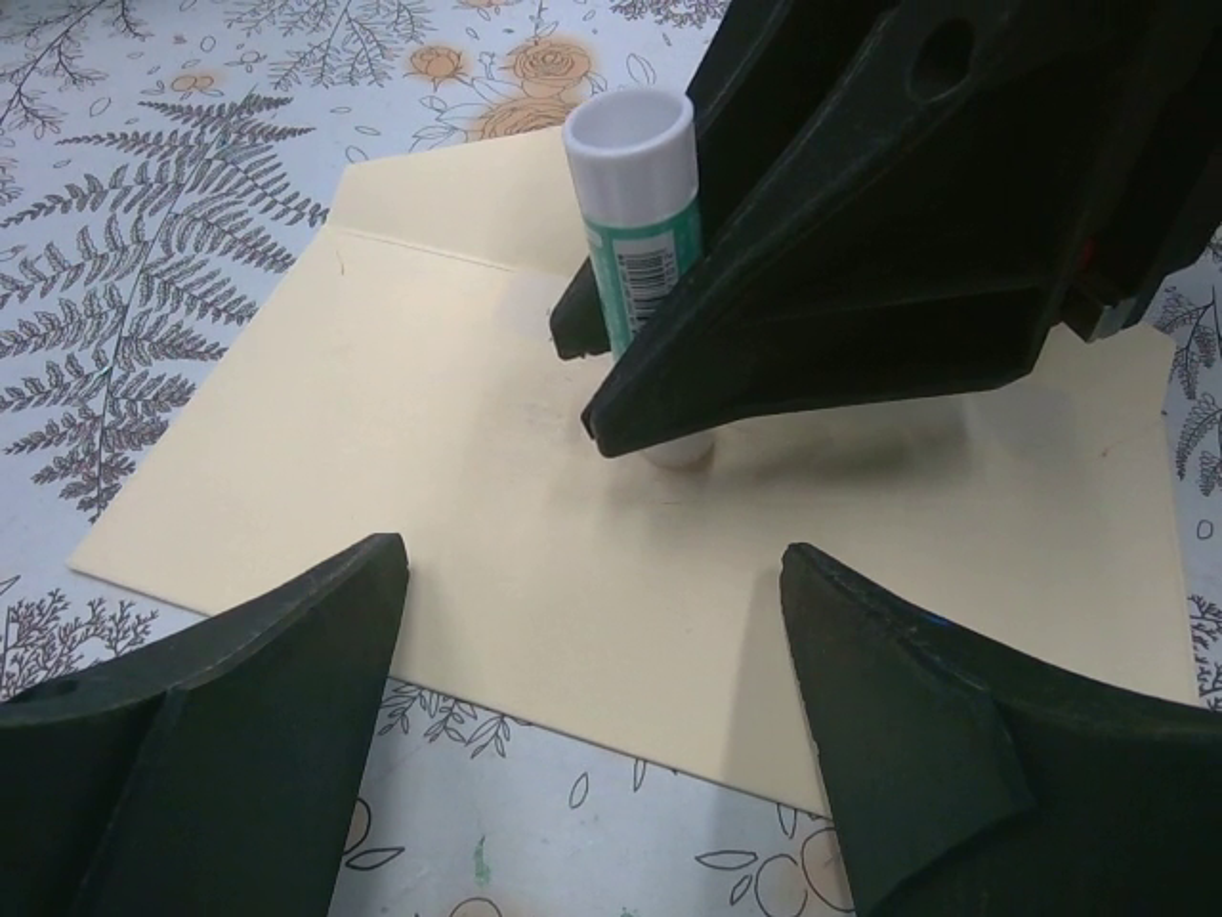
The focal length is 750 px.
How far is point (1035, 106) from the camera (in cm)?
10.5
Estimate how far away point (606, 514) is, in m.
0.161
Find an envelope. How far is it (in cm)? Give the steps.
Position in the image: (421, 440)
Edge pixels: (247, 327), (1188, 638)
Size in pixels = √((1188 − 247)² + (638 − 327)²) = 991 px
Physical size ≈ 22.2 cm
Distance from the camera = focal length × physical size / size in pixels = 750 × 22.2 / 991 = 16.8 cm
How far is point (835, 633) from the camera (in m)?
0.115
